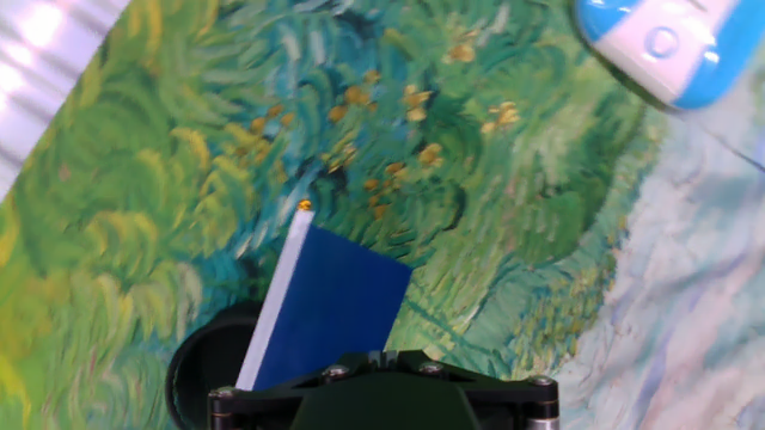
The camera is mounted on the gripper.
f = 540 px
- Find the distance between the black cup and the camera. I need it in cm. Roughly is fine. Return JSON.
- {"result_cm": 43}
